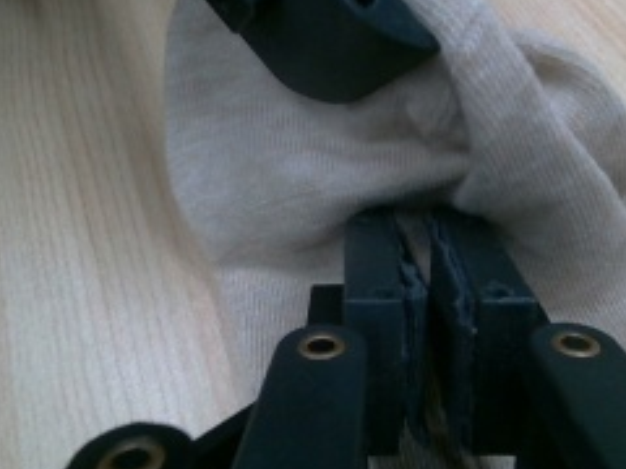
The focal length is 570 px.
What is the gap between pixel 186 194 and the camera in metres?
0.103

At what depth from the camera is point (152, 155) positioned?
136 mm

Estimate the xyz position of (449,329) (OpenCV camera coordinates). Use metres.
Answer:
(0.018, 0.013, 0.075)

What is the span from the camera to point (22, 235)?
0.425 feet

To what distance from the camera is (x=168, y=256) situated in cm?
12.3

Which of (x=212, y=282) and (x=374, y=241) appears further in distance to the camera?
(x=212, y=282)

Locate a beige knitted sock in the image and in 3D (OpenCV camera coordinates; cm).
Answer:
[309,178], at (0.0, -0.9, 9.2)

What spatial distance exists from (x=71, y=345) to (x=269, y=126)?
62 mm

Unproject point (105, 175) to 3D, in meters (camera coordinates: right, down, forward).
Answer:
(-0.047, -0.014, 0.135)

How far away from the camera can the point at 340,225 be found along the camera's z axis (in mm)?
95

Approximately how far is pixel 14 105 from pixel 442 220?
117 millimetres

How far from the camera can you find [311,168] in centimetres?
9.1

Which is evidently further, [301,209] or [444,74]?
[301,209]

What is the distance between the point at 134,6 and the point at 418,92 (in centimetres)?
11.7

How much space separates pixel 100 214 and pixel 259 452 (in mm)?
93

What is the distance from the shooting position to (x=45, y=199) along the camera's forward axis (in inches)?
5.26

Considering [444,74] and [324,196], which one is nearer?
[444,74]

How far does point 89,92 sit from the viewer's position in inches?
5.80
